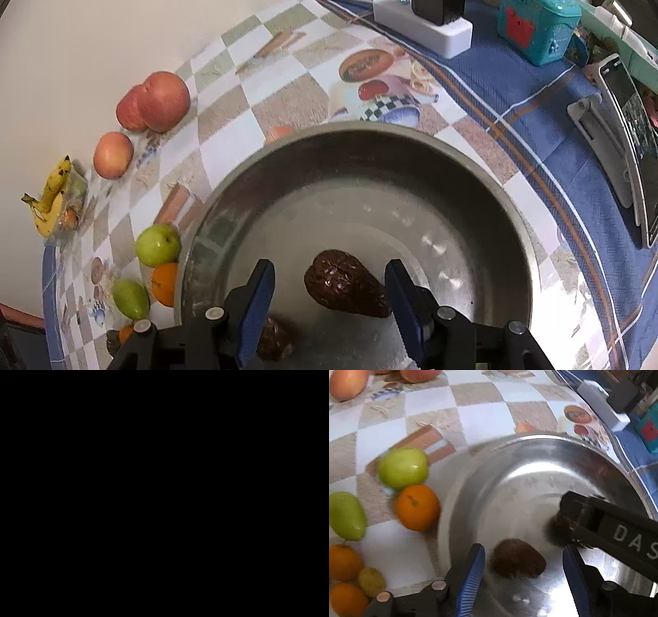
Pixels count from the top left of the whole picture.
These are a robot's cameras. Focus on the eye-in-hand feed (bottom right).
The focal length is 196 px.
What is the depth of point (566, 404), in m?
0.288
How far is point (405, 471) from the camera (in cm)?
14.6
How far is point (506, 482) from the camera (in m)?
0.204
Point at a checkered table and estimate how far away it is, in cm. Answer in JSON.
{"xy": [369, 432], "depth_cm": 17.5}
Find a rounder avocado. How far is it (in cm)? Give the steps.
Pixel: (517, 558)
Endpoints: (516, 538), (518, 577)
Apparent size = sqrt((518 - 516)^2 + (577 - 538)^2) = 39 px
True size ≈ 3.2 cm
Depth = focal length * true size / apparent size = 196 * 3.2 / 39 = 16.1 cm
